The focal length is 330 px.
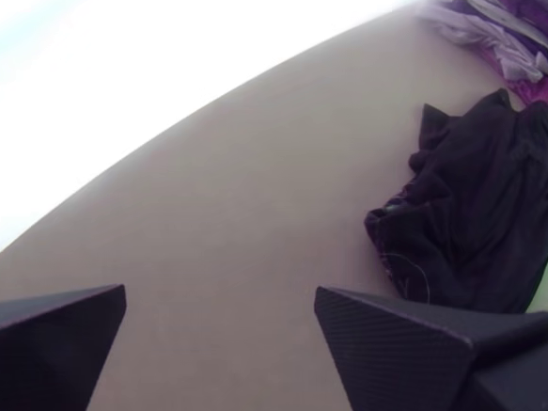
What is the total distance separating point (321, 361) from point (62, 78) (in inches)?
17.14

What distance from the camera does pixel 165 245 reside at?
291 mm

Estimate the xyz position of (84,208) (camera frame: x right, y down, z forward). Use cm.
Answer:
(-20.6, 0.2, 31.1)

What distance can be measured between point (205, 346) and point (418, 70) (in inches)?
17.54

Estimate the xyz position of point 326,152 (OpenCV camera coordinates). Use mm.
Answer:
(57, -56, 340)

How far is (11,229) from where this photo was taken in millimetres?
390

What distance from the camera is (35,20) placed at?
0.831 feet

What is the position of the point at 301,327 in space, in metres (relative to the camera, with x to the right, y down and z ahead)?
(0.025, 0.101, 0.256)

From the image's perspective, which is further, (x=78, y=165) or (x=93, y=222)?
(x=78, y=165)

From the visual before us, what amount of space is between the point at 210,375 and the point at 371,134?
0.295 meters

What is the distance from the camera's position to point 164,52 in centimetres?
40.4

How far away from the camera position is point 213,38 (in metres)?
0.437

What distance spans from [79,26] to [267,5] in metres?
0.291

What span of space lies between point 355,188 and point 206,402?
9.44 inches

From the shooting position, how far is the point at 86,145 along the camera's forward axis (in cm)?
40.6

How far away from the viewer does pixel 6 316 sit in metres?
0.046

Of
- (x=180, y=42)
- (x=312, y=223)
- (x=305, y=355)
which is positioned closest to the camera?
(x=305, y=355)

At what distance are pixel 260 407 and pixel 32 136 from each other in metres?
0.431

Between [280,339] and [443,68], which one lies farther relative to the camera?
[443,68]

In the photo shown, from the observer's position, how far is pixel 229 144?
1.137ft

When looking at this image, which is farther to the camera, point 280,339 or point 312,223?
point 312,223

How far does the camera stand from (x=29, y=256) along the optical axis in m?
0.283

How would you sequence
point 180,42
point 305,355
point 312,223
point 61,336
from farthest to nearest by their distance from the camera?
point 180,42 → point 312,223 → point 305,355 → point 61,336
